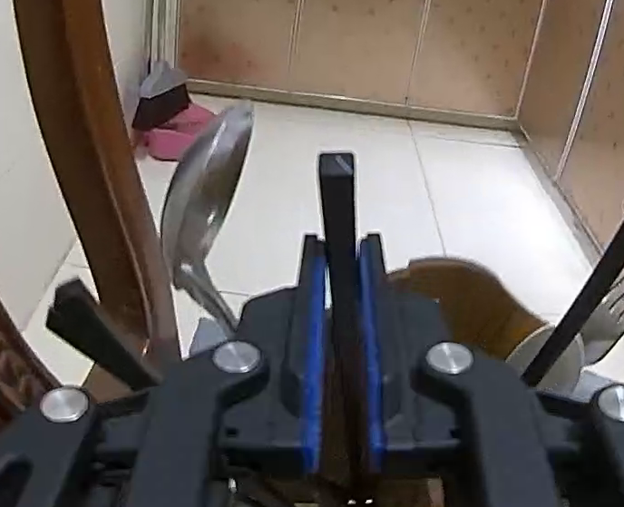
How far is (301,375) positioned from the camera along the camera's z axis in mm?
87

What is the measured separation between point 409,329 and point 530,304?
1129 millimetres

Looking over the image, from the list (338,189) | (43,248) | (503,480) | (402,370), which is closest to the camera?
(503,480)

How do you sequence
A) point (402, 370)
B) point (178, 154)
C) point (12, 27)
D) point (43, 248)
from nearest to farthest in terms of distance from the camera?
1. point (402, 370)
2. point (12, 27)
3. point (43, 248)
4. point (178, 154)

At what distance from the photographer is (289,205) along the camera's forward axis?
4.400 feet

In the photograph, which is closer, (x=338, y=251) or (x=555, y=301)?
(x=338, y=251)

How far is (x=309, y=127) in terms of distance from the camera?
1.66 meters

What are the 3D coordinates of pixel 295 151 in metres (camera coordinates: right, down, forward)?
(-0.047, -0.283, 1.541)

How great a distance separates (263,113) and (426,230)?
0.69m

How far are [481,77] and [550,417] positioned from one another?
69.06 inches

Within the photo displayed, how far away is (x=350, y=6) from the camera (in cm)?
153.8

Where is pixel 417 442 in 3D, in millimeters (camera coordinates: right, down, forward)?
(14, 27, 75)

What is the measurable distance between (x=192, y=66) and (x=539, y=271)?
1.22 m

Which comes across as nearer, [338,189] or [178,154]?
[338,189]

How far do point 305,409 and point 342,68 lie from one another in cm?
170.0

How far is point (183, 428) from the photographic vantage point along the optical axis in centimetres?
7.3

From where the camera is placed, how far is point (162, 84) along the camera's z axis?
4.473ft

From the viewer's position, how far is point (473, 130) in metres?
1.76

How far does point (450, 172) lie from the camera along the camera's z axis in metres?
1.53

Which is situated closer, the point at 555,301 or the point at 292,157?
the point at 555,301

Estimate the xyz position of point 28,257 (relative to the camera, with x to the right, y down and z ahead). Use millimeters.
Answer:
(-518, 33, 937)

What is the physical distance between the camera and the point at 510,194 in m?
1.46

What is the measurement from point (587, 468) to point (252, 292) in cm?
104.0
